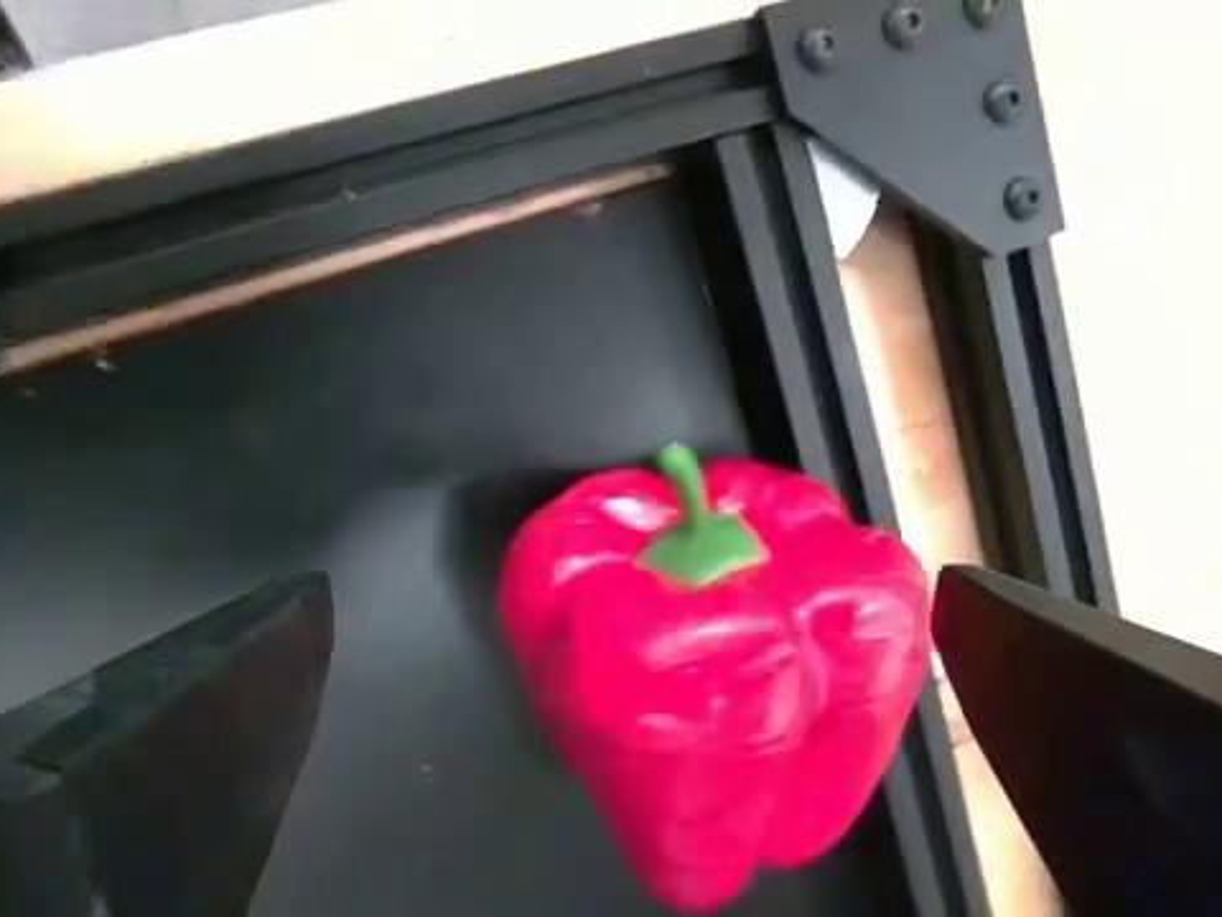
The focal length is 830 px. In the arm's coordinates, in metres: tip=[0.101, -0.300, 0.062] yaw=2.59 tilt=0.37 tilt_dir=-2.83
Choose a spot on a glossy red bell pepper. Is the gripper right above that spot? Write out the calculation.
Glossy red bell pepper: at (711, 668)
Going straight down, the gripper lands at: (581, 552)
Error right in the image ≈ 0.015 m
Error up in the image ≈ -0.015 m
Image right, in the arm's axes = (cos(yaw), sin(yaw)) = (cos(2.59), sin(2.59)) = (-0.852, 0.524)
Image up, in the arm's axes = (-sin(yaw), cos(yaw)) = (-0.524, -0.852)
Move = error right * image right + error up * image up = 0.015 * (-0.852, 0.524) + (-0.015) * (-0.524, -0.852) = (-0.005, 0.021) m
New position = tip + move = (0.101, -0.300) + (-0.005, 0.021) = (0.096, -0.279) m
Distance to move = sqrt((-0.005)^2 + 0.021^2) = 0.022 m
Lined up (within 0.02 m)? 0.022 >= 0.02, so no
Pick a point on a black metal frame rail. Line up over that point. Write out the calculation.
Black metal frame rail: at (823, 332)
Going straight down, the gripper lands at: (581, 552)
Error right in the image ≈ 0.061 m
Error up in the image ≈ 0.040 m
Image right, in the arm's axes = (cos(yaw), sin(yaw)) = (cos(2.59), sin(2.59)) = (-0.852, 0.524)
Image up, in the arm's axes = (-sin(yaw), cos(yaw)) = (-0.524, -0.852)
Move = error right * image right + error up * image up = 0.061 * (-0.852, 0.524) + 0.040 * (-0.524, -0.852) = (-0.073, -0.002) m
New position = tip + move = (0.101, -0.300) + (-0.073, -0.002) = (0.028, -0.302) m
Distance to move = sqrt((-0.073)^2 + (-0.002)^2) = 0.073 m
Lined up before moving (within 0.02 m)? 0.073 >= 0.02, so no
